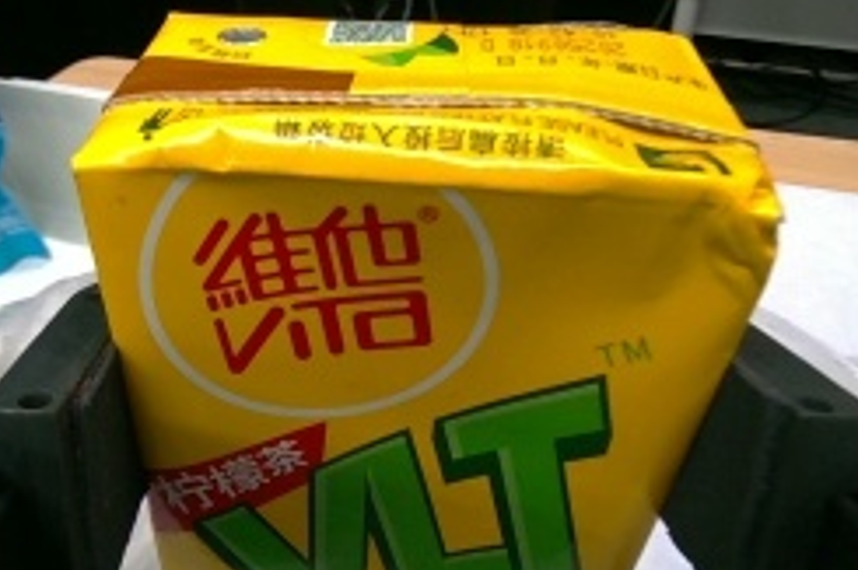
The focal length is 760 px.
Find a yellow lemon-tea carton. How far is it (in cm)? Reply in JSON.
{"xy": [418, 386], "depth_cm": 7.5}
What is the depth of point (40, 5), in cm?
142.8
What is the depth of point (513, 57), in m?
0.077
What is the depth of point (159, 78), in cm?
7.3
